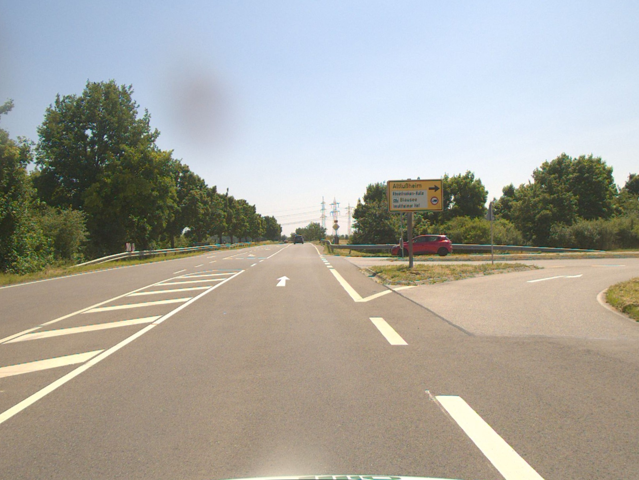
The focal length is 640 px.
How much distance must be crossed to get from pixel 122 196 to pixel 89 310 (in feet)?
106

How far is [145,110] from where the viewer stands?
47958 millimetres

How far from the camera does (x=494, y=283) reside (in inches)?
817

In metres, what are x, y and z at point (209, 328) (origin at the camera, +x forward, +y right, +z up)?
(10.82, -1.85, -1.41)

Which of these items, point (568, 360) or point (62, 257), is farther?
point (62, 257)

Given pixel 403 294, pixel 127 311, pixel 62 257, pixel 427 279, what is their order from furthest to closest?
1. pixel 62 257
2. pixel 427 279
3. pixel 403 294
4. pixel 127 311

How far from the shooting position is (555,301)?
15.2 metres

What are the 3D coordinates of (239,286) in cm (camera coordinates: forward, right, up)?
(2008, -251, -137)

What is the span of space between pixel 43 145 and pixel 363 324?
4145 centimetres

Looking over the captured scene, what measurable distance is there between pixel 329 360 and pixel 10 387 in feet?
12.0

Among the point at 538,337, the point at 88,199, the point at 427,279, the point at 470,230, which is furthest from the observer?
the point at 470,230

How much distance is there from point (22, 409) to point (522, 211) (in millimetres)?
67857

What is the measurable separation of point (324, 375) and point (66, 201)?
4258cm

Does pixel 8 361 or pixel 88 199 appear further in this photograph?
pixel 88 199

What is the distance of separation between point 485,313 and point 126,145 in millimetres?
38937

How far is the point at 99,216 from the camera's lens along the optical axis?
45.3 meters

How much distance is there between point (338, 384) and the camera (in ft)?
22.2

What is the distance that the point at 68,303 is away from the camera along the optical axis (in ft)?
48.8

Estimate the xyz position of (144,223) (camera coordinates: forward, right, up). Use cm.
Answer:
(5083, -1383, 123)

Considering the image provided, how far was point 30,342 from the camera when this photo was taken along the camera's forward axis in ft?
30.3

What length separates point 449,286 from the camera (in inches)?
769

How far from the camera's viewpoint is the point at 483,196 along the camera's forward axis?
77.9m

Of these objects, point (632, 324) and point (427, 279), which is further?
point (427, 279)
